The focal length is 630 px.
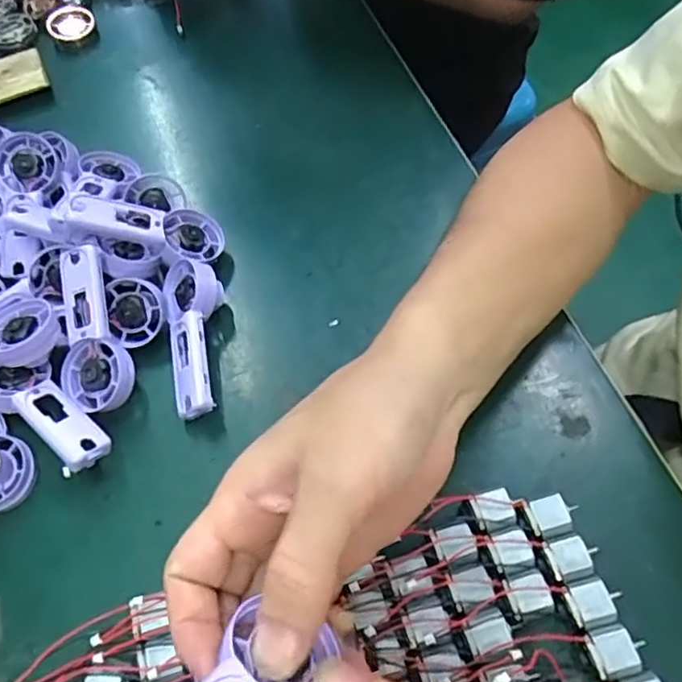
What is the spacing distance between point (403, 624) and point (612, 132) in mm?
270

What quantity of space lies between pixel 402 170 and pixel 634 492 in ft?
0.816

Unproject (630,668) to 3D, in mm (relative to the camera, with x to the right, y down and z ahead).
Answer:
(121, 137, 280)

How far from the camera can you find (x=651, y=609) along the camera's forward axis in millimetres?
304

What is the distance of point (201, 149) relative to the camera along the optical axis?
457mm

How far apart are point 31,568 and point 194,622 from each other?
0.481ft

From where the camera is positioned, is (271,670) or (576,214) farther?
(576,214)

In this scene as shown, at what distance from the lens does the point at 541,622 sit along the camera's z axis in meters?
0.292

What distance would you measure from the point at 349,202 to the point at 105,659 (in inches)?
11.91

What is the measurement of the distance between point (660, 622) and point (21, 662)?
0.976 ft

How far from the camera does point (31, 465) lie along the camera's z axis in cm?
33.8

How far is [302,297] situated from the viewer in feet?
1.292

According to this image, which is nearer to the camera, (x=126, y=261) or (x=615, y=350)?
(x=126, y=261)

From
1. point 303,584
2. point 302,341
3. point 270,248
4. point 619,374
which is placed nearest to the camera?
point 303,584

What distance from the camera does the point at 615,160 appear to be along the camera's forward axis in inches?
13.48

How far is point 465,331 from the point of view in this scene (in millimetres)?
269

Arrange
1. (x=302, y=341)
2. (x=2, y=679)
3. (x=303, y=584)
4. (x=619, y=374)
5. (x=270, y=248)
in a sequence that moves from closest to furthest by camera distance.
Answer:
(x=303, y=584), (x=2, y=679), (x=302, y=341), (x=270, y=248), (x=619, y=374)

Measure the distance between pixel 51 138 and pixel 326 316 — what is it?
23.0 centimetres

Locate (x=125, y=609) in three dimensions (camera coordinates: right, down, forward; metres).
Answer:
(-0.100, 0.124, 0.294)

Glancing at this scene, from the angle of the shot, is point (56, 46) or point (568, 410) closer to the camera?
point (568, 410)

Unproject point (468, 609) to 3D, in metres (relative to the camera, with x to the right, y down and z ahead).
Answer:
(0.056, 0.118, 0.290)

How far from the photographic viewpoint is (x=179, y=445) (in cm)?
34.7

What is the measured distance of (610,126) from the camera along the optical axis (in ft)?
1.124
